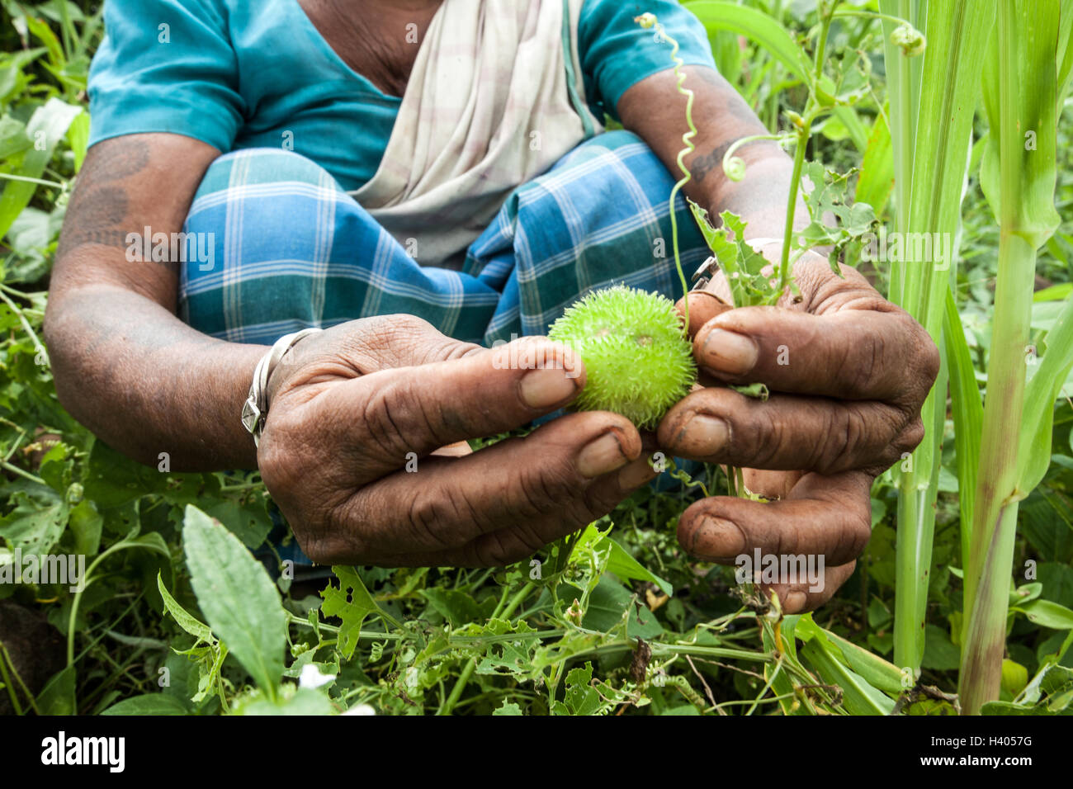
How wide should I open the fingers to get around the green spiky fruit @ <628, 353>?
2.0 inches
Estimate the camera's range to the green spiky fruit @ <628, 353>.
15.9 inches
